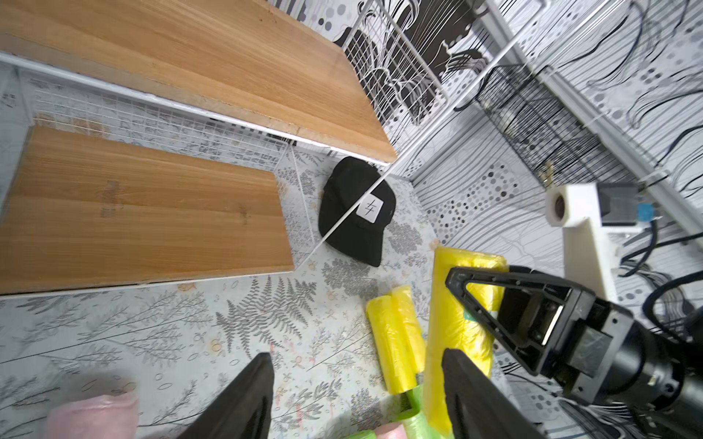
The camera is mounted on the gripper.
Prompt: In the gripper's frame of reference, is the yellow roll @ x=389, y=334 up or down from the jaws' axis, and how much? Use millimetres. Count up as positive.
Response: -252

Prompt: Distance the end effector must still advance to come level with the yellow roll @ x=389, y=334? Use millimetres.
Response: 222

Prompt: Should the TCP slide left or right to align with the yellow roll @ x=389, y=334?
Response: right

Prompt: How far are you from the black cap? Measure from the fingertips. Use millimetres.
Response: 414

